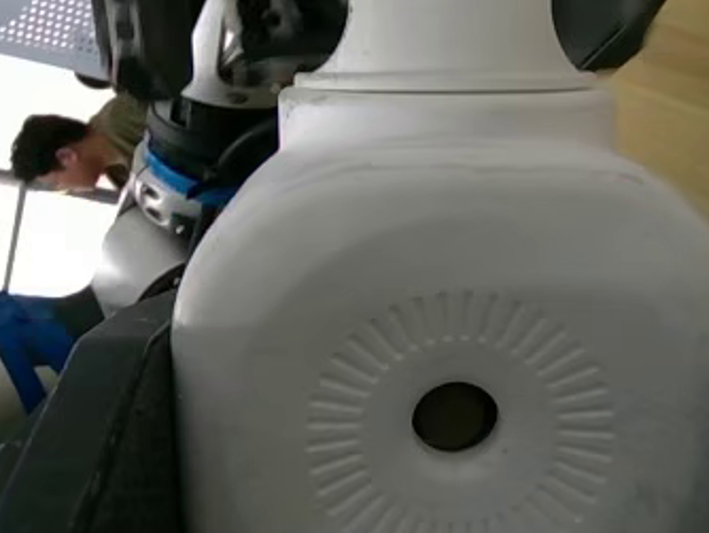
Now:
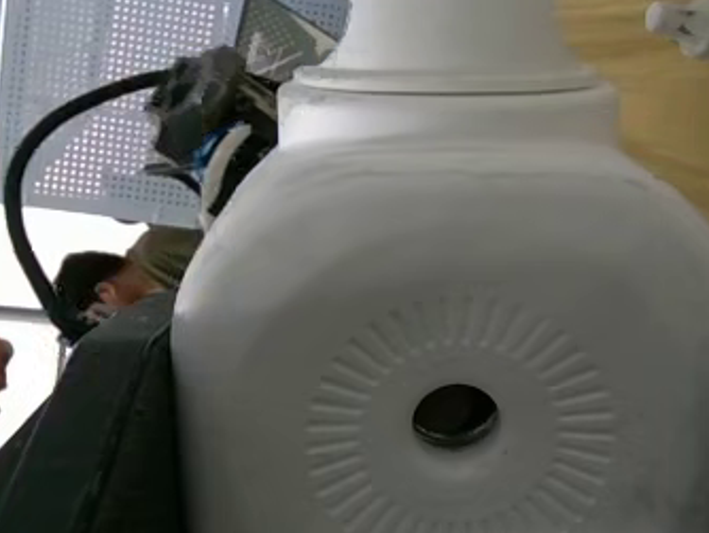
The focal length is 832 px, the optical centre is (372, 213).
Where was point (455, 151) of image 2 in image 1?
moved
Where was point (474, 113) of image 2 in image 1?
moved
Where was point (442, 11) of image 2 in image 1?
moved
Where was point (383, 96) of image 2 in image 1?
moved
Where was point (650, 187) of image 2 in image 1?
on the gripper
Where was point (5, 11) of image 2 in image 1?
out of view
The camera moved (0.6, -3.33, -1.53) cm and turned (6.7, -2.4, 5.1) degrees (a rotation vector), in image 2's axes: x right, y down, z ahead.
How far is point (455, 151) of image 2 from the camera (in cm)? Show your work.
In image 1: it moved, so can't triangulate
Depth by eye ≈ 7.6 cm
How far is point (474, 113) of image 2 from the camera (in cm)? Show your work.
In image 1: it moved, so can't triangulate
Depth by eye ≈ 7.7 cm
